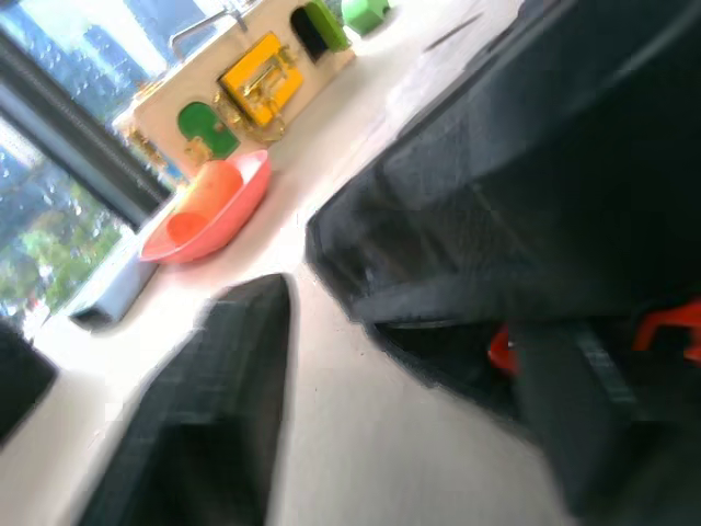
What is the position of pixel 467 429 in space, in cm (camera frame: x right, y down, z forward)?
(3.5, 5.0, 13.0)

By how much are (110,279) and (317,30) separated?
0.37 metres

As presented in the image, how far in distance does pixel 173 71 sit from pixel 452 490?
46.9cm

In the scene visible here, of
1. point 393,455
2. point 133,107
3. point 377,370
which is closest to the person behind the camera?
point 393,455

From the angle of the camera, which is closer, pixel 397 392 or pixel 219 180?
pixel 397 392

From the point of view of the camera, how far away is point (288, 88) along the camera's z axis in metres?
0.50

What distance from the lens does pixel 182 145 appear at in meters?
0.46

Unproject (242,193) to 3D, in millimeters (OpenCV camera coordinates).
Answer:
(-89, -59, 359)

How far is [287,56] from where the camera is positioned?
504 mm

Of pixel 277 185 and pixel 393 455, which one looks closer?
pixel 393 455

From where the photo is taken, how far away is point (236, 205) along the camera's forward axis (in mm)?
355

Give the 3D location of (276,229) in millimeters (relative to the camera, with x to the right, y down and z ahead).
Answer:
(-56, -26, 325)

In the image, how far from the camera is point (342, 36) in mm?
536

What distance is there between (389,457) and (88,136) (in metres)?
0.92

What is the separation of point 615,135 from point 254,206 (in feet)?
1.11

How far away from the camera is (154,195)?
2.934 feet

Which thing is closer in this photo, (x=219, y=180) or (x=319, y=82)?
(x=219, y=180)

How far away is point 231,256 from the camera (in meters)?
0.34

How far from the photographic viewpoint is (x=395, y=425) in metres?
0.15

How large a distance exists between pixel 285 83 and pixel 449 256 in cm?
48.1

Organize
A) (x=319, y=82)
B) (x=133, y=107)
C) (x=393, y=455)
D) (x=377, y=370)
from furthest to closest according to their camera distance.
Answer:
(x=319, y=82) → (x=133, y=107) → (x=377, y=370) → (x=393, y=455)

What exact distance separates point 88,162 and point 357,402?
89.3 cm

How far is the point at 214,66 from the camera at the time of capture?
18.15 inches
